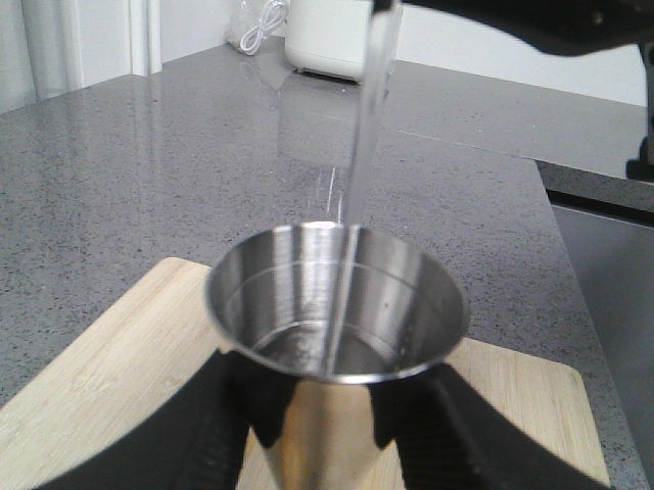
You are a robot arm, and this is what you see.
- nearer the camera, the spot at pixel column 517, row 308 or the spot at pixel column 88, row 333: the spot at pixel column 88, row 333
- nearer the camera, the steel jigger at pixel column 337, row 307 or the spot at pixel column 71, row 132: the steel jigger at pixel column 337, row 307
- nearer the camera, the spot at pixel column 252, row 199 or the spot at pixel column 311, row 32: the spot at pixel column 252, row 199
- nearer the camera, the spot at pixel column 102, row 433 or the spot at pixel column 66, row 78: the spot at pixel column 102, row 433
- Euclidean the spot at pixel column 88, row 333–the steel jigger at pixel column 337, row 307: 214 mm
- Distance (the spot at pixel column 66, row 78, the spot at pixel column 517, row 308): 634 mm
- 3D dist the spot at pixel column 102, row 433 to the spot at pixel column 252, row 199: 289 mm
